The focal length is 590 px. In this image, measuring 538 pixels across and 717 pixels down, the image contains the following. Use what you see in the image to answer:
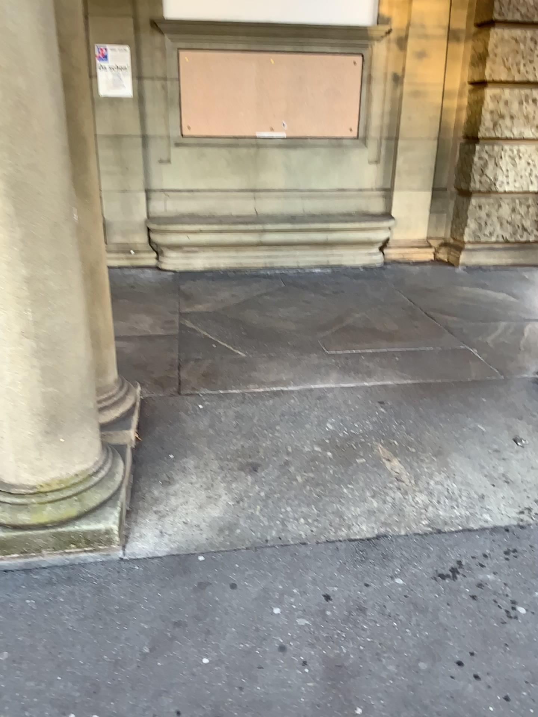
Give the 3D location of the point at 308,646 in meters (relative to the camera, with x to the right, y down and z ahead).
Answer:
(0.12, 0.91, 1.81)

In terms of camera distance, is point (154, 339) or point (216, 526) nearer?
point (216, 526)

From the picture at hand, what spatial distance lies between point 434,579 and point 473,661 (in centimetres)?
33

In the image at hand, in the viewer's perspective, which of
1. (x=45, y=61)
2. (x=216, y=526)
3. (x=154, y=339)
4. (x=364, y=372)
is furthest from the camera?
(x=154, y=339)

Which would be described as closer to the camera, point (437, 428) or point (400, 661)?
point (400, 661)

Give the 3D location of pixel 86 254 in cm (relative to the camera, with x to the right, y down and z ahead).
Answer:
(-68, -36, 224)

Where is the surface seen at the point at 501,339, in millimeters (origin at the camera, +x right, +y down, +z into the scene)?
(1645, -83, 4176)

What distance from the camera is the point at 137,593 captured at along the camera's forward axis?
6.57 ft

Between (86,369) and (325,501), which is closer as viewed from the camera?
(86,369)

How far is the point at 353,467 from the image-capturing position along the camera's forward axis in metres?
2.72

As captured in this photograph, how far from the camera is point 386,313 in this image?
4.79 meters

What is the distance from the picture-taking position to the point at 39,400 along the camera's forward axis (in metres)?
2.03

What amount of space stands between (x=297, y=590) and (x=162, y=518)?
641 mm

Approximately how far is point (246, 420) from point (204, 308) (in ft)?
6.58

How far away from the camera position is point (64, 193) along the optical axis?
1.87 meters

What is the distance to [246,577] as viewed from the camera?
6.83ft

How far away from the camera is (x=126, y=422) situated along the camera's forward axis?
277 centimetres

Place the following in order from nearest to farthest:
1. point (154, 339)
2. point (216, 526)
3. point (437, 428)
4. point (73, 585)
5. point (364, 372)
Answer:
point (73, 585), point (216, 526), point (437, 428), point (364, 372), point (154, 339)

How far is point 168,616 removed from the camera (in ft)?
6.30

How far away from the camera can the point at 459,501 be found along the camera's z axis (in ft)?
8.16

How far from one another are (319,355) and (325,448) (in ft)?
3.67

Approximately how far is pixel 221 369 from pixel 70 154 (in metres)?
1.98

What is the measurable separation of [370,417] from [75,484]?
1.58 metres
